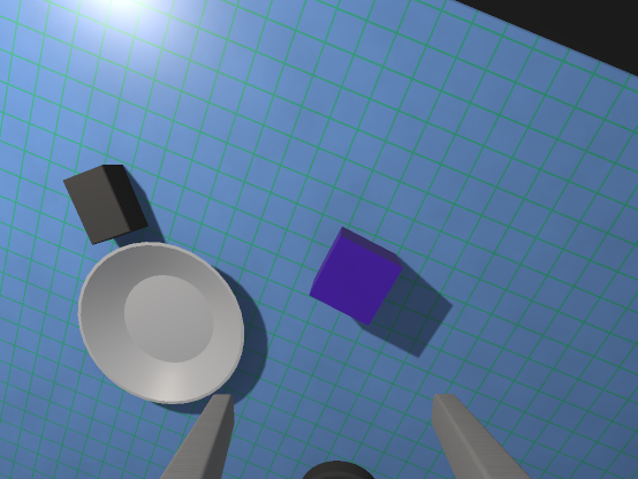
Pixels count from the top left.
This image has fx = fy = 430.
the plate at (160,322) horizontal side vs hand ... Left.
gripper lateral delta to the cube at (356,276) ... 3.2 centimeters right.
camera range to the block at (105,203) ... 37.0 centimeters.
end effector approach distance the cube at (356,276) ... 19.6 centimeters.
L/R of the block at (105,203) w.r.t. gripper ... Left.
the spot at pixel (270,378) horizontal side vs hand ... Left.
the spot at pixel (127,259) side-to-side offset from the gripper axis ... 17.5 centimeters left.
